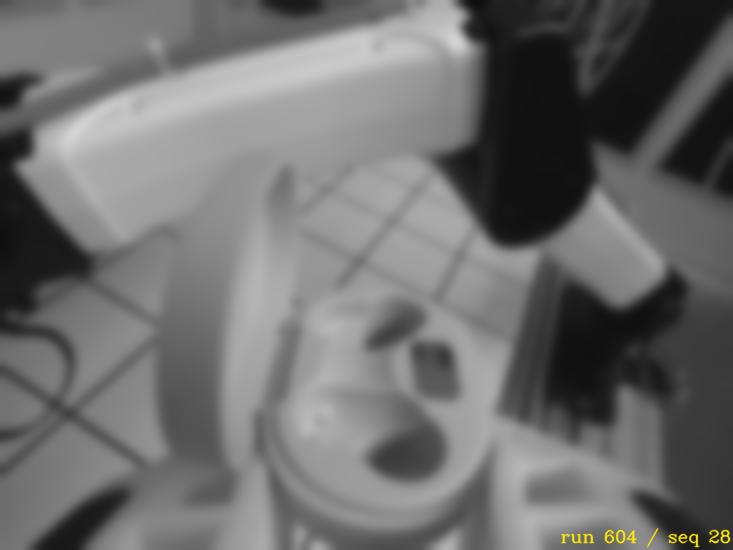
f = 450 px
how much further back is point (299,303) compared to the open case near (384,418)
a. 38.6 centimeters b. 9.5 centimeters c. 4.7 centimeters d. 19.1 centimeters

a

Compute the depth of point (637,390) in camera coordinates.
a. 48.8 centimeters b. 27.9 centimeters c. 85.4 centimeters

a

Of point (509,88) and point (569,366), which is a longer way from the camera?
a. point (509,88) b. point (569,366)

b

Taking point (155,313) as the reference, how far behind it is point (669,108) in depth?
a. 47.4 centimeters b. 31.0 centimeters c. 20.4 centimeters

c

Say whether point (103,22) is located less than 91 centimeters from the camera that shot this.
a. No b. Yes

b

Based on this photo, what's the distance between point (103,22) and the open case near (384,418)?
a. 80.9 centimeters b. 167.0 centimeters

a

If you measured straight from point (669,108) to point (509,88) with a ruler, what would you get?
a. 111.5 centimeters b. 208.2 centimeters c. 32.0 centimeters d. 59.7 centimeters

d

